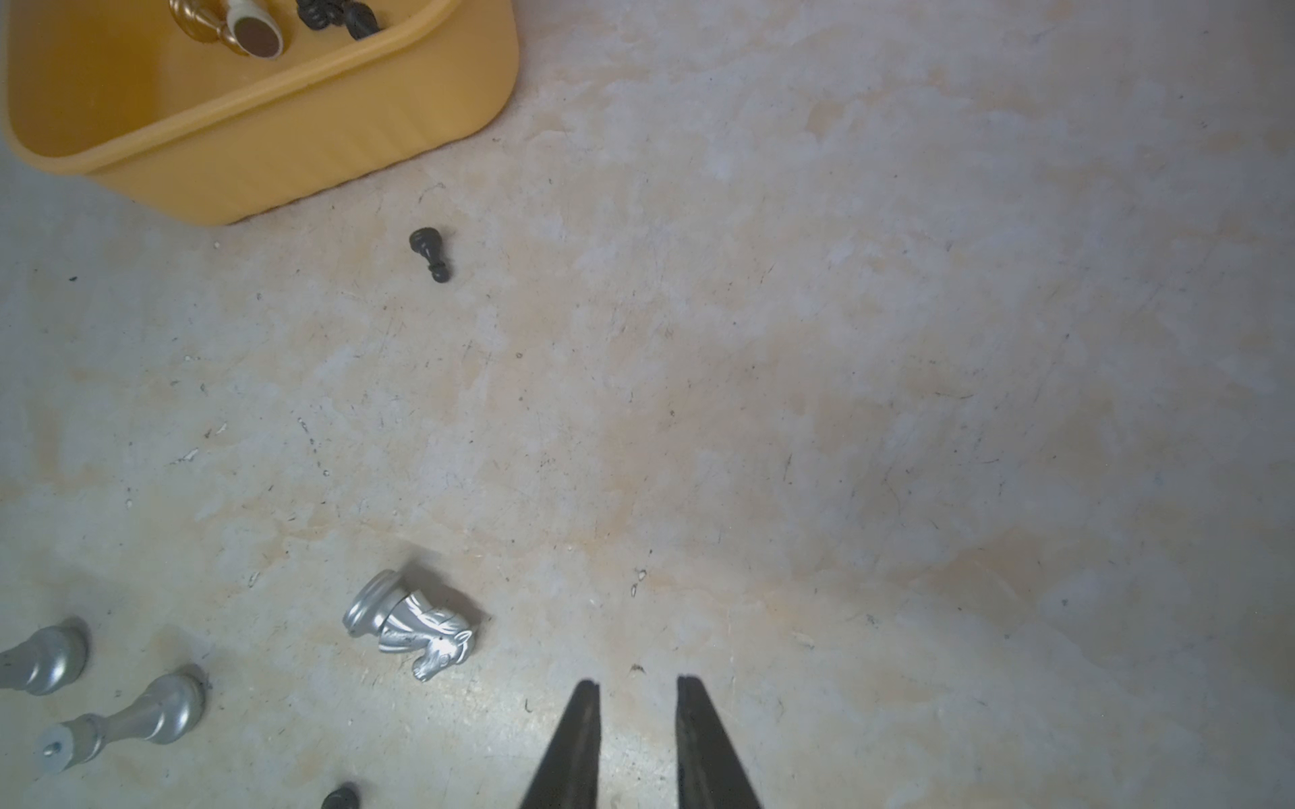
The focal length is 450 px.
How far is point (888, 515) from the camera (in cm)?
18.8
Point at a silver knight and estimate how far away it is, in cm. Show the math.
Position in the image: (413, 628)
Edges: (360, 592), (458, 664)
Size in pixels = sqrt((458 - 360)^2 + (664 - 592)^2) = 122 px
Actual size: about 5.0 cm
Depth = focal length * actual size / size in pixels = 450 * 5.0 / 122 = 18.4 cm
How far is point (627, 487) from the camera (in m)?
0.205
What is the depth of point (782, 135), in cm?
21.8
